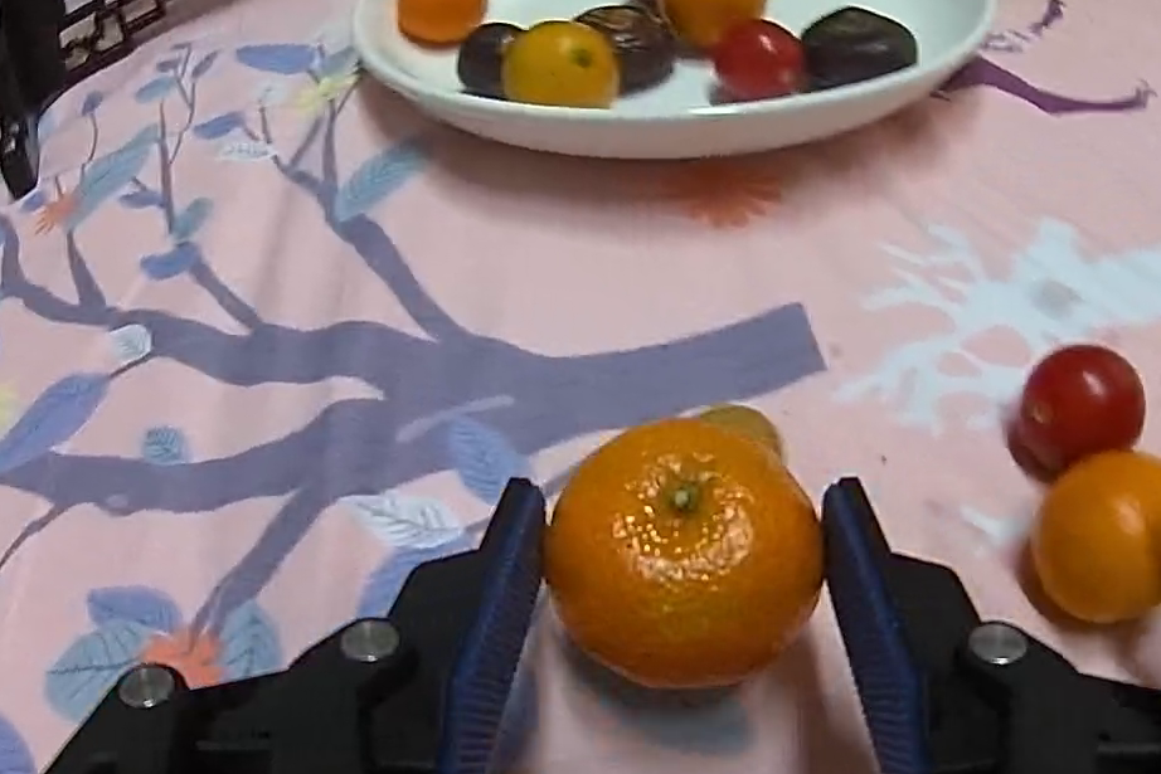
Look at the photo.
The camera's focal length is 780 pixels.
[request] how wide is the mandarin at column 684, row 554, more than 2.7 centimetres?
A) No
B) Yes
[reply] B
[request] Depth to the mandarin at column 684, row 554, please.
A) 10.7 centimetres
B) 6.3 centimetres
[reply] A
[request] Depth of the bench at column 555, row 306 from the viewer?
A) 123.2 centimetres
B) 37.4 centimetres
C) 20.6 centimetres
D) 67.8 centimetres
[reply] C
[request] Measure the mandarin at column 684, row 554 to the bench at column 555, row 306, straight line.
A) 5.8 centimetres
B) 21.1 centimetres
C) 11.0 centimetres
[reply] C
